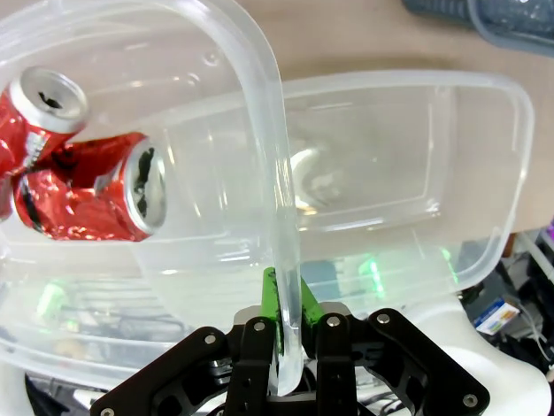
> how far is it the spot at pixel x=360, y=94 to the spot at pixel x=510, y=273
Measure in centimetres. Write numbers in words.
Two hundred five centimetres.
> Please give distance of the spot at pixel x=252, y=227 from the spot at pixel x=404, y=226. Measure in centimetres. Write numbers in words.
Eighteen centimetres.
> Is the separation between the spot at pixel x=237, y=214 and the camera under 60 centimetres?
Yes.
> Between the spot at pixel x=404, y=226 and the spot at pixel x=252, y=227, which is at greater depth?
The spot at pixel x=404, y=226.
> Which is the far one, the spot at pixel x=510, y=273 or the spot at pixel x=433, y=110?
The spot at pixel x=510, y=273.
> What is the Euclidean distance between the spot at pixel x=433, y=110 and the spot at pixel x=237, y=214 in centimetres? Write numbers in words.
Twenty-two centimetres.
